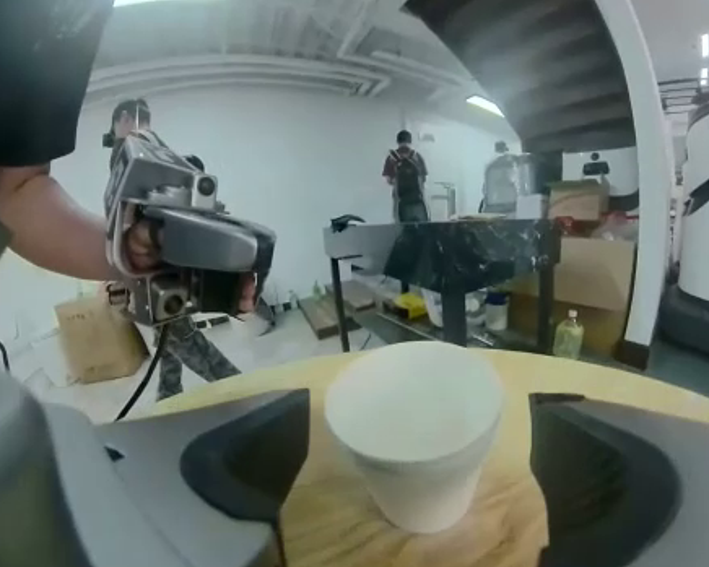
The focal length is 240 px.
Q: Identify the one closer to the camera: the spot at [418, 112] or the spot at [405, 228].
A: the spot at [405, 228]
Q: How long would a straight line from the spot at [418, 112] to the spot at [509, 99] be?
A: 5.2ft
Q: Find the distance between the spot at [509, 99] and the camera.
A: 5.8ft
